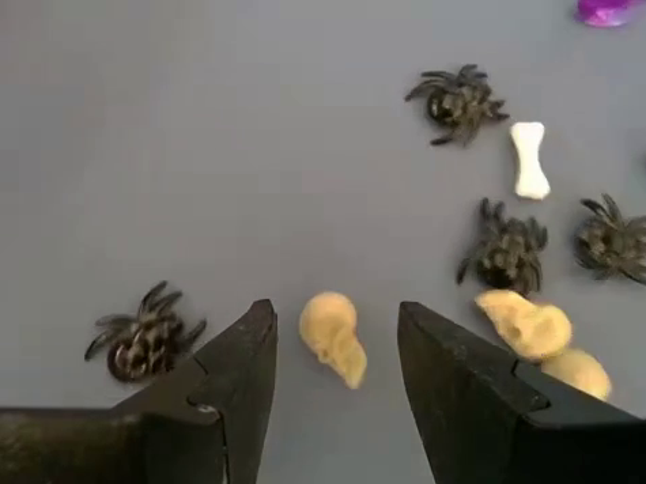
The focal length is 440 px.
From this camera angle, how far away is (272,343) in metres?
0.089

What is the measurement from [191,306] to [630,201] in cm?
14.2

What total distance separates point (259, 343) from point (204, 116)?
3.33 inches

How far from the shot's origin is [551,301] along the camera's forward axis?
0.138 metres

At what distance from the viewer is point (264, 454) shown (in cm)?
11.5

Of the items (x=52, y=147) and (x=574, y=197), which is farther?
(x=574, y=197)

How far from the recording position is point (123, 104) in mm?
132

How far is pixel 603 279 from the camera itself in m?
0.142

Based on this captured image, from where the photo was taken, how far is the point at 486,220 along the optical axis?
14.0cm

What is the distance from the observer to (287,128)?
0.138 meters

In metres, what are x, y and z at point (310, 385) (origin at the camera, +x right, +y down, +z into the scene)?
(-0.004, 0.039, 0.121)

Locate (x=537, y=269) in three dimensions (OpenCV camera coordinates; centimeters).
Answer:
(6.4, 0.8, 13.7)

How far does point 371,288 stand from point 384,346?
0.017m

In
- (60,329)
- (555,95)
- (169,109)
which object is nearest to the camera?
(60,329)

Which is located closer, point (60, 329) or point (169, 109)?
point (60, 329)

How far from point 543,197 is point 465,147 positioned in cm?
2.9

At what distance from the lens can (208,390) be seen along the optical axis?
0.201 ft

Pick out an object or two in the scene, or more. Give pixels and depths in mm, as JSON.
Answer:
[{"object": "white bone", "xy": [531, 159], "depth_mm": 145}, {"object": "cream skull", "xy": [331, 336], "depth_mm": 114}]
